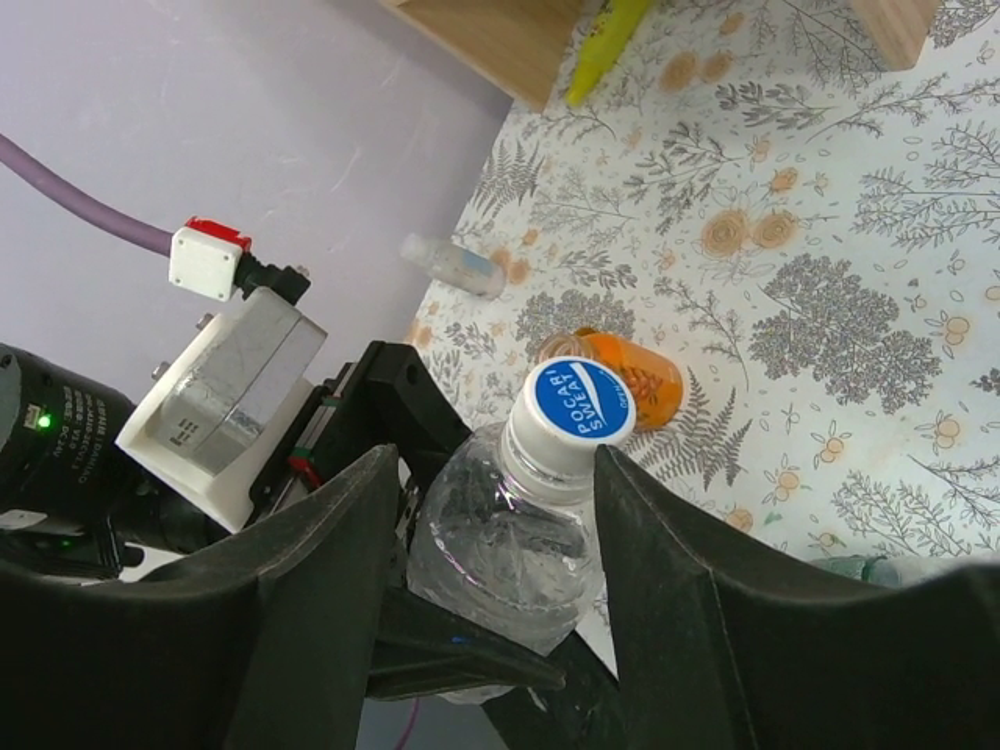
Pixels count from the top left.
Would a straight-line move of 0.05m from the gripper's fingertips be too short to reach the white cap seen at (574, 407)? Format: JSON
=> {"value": false}
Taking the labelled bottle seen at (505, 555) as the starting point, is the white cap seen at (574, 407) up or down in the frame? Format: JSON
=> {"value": "up"}
